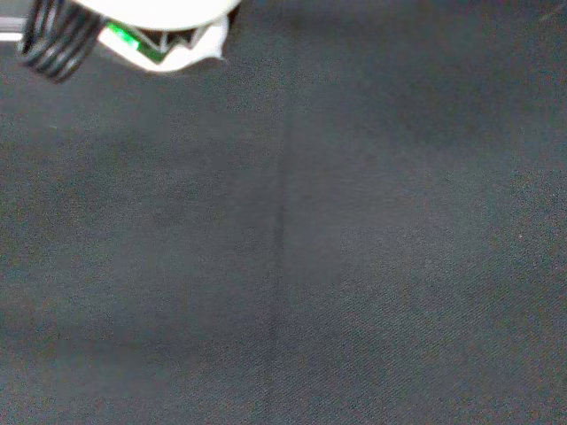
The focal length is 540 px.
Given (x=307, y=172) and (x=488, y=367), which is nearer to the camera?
(x=488, y=367)

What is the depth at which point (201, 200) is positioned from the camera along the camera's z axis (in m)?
0.220

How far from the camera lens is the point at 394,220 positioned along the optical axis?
21.5 cm

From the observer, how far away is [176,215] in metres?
0.217

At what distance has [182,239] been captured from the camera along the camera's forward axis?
212 millimetres

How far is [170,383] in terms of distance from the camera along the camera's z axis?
0.186 metres

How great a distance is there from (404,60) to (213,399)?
0.561ft

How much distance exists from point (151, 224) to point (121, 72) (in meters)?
0.082

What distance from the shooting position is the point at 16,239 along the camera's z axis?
21.3 centimetres

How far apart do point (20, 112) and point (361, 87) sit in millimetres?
152

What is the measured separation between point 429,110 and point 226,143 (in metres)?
0.091

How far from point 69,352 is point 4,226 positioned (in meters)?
0.061

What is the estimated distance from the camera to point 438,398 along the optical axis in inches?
7.21

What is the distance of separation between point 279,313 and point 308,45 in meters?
0.133

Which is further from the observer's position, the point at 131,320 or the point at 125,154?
the point at 125,154

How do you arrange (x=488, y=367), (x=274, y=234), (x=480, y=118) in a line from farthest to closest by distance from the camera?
(x=480, y=118) > (x=274, y=234) > (x=488, y=367)

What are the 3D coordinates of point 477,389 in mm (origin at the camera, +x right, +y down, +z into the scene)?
(64, 60, 184)

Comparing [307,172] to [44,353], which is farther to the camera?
[307,172]

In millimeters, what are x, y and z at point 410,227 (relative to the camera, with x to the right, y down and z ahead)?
(49, 5, 214)

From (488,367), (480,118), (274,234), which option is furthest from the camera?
(480,118)

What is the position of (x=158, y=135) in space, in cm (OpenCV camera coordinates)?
(-5.6, -3.4, 23.6)

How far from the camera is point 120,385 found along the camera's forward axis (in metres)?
0.186

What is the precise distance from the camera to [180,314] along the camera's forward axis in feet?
0.650
